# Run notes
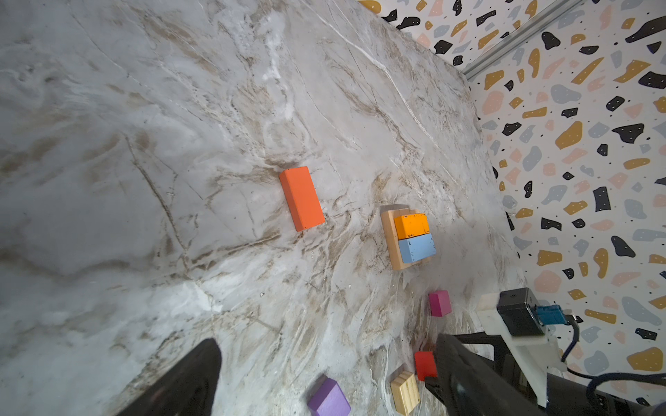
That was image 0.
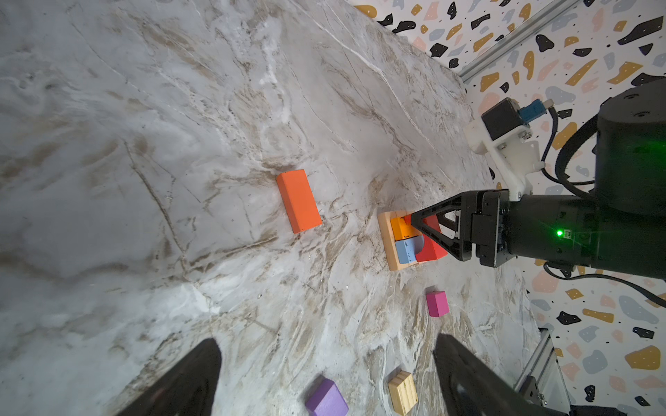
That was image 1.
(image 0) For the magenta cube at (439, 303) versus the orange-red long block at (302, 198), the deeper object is the magenta cube.
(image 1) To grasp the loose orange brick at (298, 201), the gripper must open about 3 centimetres.
